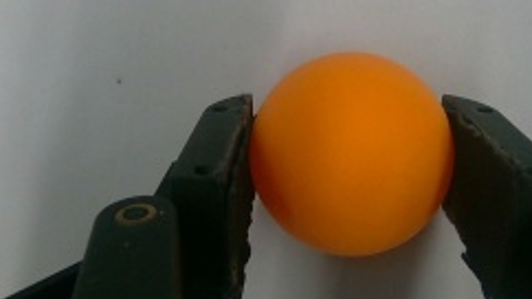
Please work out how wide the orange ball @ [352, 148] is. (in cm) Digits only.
3
